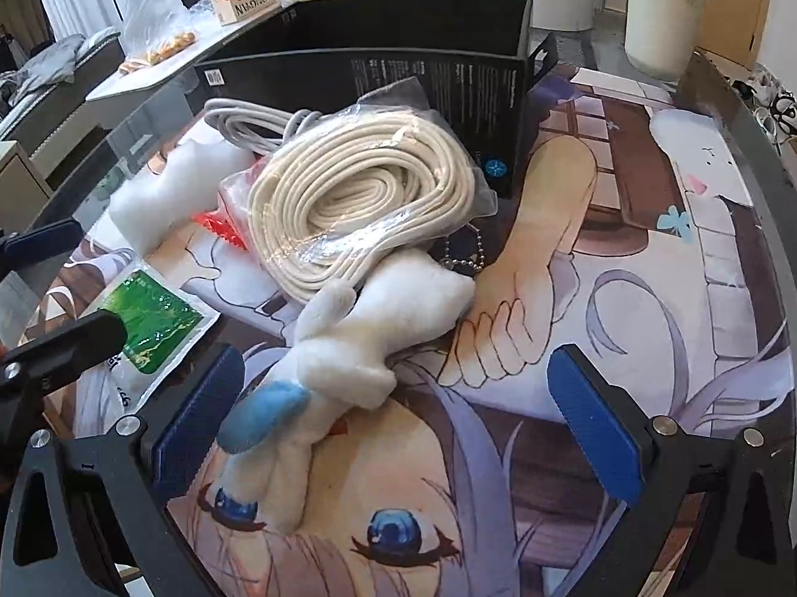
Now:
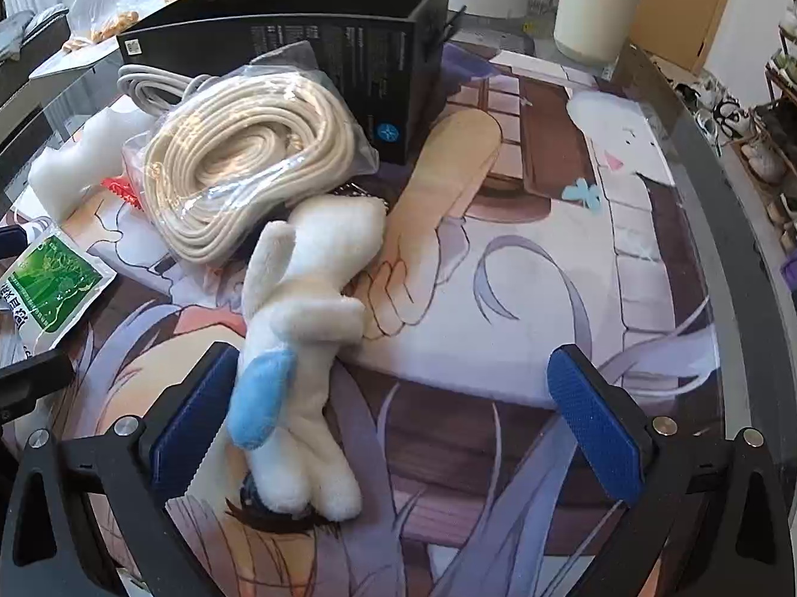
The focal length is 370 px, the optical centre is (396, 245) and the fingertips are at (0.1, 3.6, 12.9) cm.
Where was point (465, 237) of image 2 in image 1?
[575, 273]
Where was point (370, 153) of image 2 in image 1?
[490, 195]
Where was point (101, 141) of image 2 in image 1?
[188, 175]
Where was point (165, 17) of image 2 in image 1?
[243, 46]
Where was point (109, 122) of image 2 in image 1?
[195, 155]
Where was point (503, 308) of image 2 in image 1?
[612, 343]
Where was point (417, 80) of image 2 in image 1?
[524, 115]
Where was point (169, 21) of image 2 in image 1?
[250, 51]
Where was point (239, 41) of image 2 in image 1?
[334, 74]
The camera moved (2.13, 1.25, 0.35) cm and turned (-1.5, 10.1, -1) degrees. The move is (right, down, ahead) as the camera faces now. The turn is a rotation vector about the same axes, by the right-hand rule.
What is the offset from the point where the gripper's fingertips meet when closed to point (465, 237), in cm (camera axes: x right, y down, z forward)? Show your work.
Match in image 1: (575, 273)
Lens distortion: too large to triangulate
Estimated depth ≈ 15.5 cm
Right of the camera = (x − centre x) × depth / focal length = (465 − 396) × 15.5 / 370 = 2.9 cm
Down from the camera = (y − centre y) × depth / focal length = (237 − 245) × 15.5 / 370 = -0.3 cm
Offset = (right, down, depth) − fingertips = (2.9, -0.3, 15.5) − (0.1, 3.6, 12.9) = (2.8, -3.9, 2.6) cm
Between the fingers? no
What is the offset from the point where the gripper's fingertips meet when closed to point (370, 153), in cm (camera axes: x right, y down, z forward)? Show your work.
Match in image 1: (490, 195)
Lens distortion: small
Corrected for the turn = (490, 195) rotated by (1.5, -10.1, 1) degrees = (424, 188)
Disparity in x = 424 − 370 = 54 px
Pixels from centre = 424 − 396 = 28 px
Depth = (focal length × move right − pixels from centre × move ahead) / disparity = (370 × 2.13 − 28 × 0.35) / 54 = (788.1 − 9.8) / 54 = 778.3 / 54 = 14.4 cm
Right of the camera = (x − centre x) × depth / focal length = (370 − 396) × 14.4 / 370 = -1.0 cm
Down from the camera = (y − centre y) × depth / focal length = (153 − 245) × 14.4 / 370 = -3.6 cm
Offset = (right, down, depth) − fingertips = (-1.0, -3.6, 14.4) − (0.1, 3.6, 12.9) = (-1.1, -7.2, 1.5) cm
Between the fingers? no
